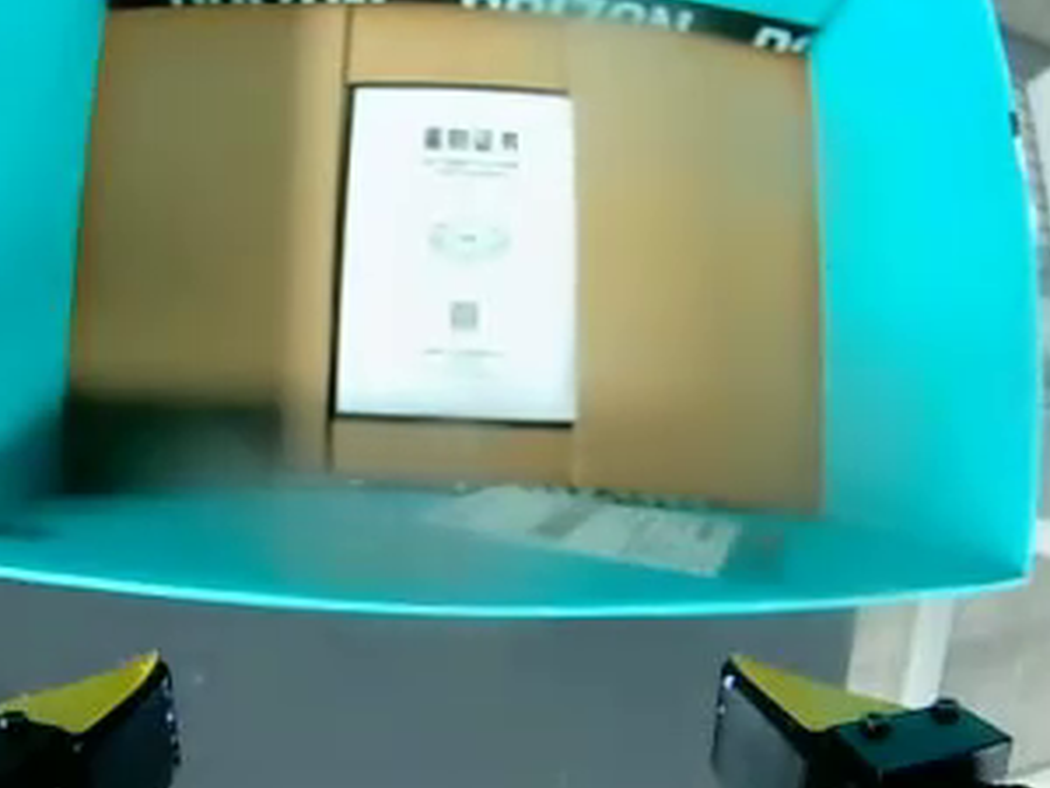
The white label located at [460, 264] is approximately 11 cm in width.
The shoebox located at [232, 320] has a depth from the camera of 34 cm.
The white label located at [460, 264] sits 35 cm from the camera.
